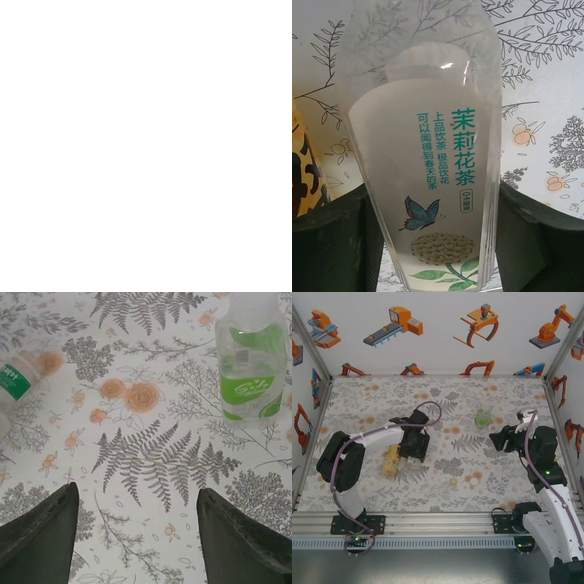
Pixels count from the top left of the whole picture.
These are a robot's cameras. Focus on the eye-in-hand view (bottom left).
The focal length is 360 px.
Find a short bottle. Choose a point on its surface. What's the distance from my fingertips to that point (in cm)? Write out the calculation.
Where the fingertips would meet: at (137, 493), depth ~ 14.9 cm
Short bottle: at (252, 367), depth ~ 28.2 cm
Forward = object depth - fingertip depth = 28.2 - 14.9 = 13.3 cm
Right of the fingertips ~ 8.9 cm
Down from the fingertips ~ -8.2 cm
Total distance = sqrt(forward**2 + right**2 + down**2) = sqrt(13.3**2 + 8.9**2 + (-8.2)**2) = 18.0 cm
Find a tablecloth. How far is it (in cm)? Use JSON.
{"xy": [148, 303], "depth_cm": 48.1}
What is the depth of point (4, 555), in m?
0.076
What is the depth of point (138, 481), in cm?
38.2
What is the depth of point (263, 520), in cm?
33.7
